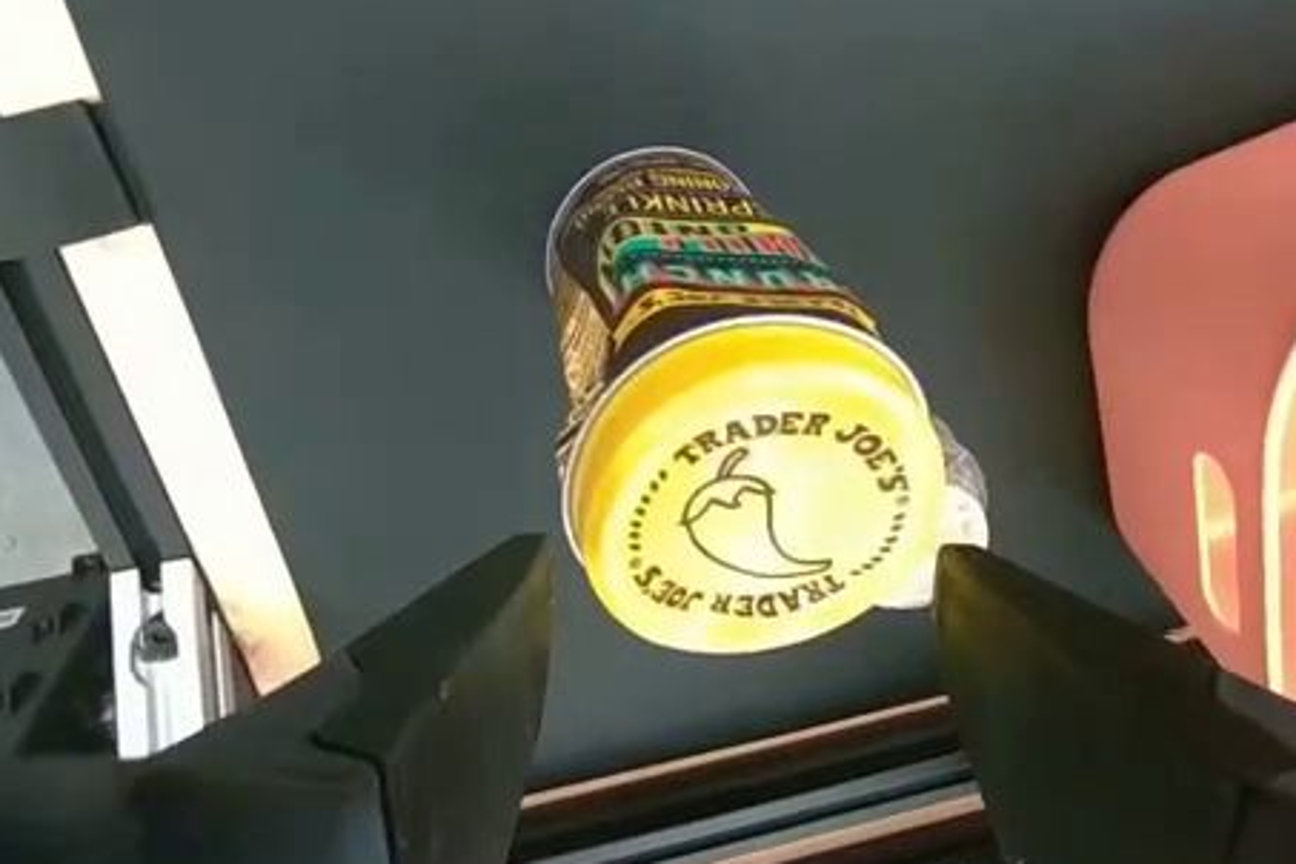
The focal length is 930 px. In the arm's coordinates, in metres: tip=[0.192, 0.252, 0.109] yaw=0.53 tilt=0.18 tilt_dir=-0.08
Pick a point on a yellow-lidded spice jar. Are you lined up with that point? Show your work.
Yellow-lidded spice jar: at (745, 522)
Going straight down, the gripper lands at: (733, 521)
Gap right in the image ≈ 0.001 m
Gap up in the image ≈ -0.001 m
Image right, in the arm's axes = (cos(yaw), sin(yaw)) = (cos(0.53), sin(0.53)) = (0.863, 0.506)
Image up, in the arm's axes = (-sin(yaw), cos(yaw)) = (-0.506, 0.863)
Move = gap right × image right + gap up × image up = 0.001 × (0.863, 0.506) + (-0.001) × (-0.506, 0.863) = (0.001, 0.000) m
Goal = tip + move = (0.192, 0.252) + (0.001, 0.000) = (0.193, 0.252) m
Length of the move = √(0.001² + 0.000²) = 0.001 m
Lined up (within 0.02 m)? 0.001 < 0.02, so yes
